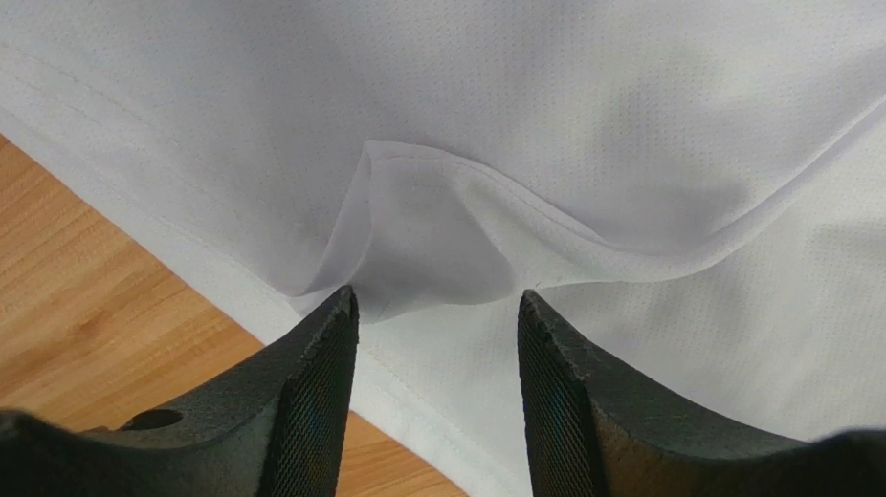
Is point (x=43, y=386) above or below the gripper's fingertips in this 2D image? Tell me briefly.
Point (x=43, y=386) appears below the gripper's fingertips in the 2D image.
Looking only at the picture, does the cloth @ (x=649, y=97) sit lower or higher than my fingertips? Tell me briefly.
The cloth @ (x=649, y=97) is higher in the picture.
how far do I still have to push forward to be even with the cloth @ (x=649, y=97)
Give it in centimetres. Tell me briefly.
Estimated 3.2 centimeters.
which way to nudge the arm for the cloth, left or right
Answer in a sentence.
Pretty sure it's right.
